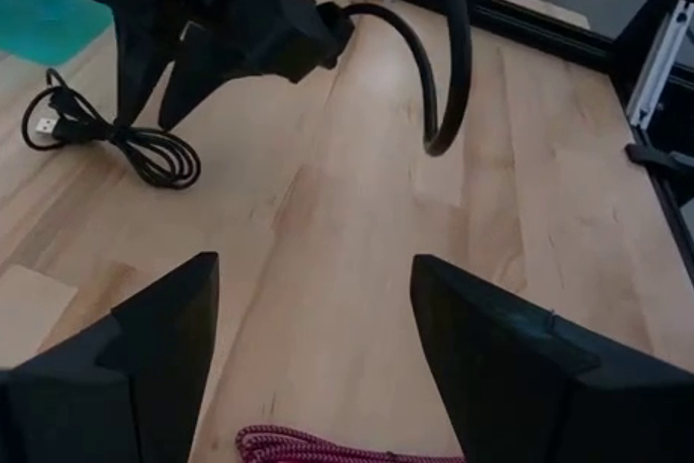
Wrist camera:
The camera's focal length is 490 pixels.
**Question:** Which side of the fingers is the teal bin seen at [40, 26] on, and how far over? (in centimetres) Reply in plain English.
**Answer:** Something like 19.3 cm to the left.

**Question:** Give me the range from the camera to the teal bin. (in centimetres) Reply in plain English.
**Answer:** The teal bin sits about 37.3 cm away.

**Question:** In the end effector's frame, where vertically is the teal bin compared with the gripper's line of pointing? (in centimetres) Reply in plain English.
**Answer:** Move 5.0 cm up.

